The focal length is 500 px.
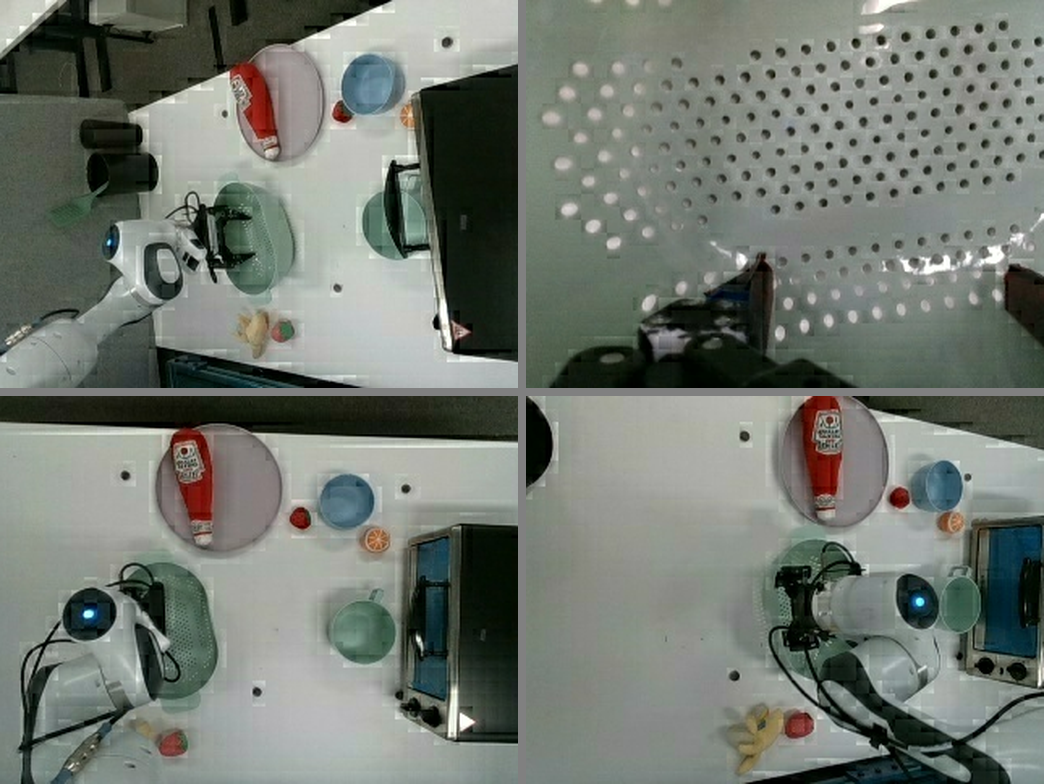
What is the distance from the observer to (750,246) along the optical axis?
17.1 centimetres

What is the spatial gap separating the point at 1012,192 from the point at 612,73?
0.141 meters

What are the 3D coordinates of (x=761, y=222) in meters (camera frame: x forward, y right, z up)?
(0.171, -0.008, -0.010)

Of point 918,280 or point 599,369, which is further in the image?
point 918,280

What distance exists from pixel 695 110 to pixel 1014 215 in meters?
0.114

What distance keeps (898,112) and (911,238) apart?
0.142ft

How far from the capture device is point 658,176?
6.71 inches

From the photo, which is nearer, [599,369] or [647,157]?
[599,369]

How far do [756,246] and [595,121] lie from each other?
69 mm

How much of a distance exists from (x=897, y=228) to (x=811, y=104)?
0.170 ft

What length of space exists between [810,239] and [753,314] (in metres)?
0.054

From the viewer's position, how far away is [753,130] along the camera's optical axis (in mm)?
169

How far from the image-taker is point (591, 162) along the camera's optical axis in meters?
0.170

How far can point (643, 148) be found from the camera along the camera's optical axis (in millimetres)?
170

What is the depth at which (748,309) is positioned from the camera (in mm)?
122

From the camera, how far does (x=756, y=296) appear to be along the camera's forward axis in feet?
0.432

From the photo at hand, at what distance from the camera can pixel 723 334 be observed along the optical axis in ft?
0.350

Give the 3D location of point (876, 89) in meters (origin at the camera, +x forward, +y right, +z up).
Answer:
(0.168, 0.031, 0.035)

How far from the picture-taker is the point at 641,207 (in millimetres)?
171

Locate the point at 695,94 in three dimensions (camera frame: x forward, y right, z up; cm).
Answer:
(16.9, -3.0, 3.4)
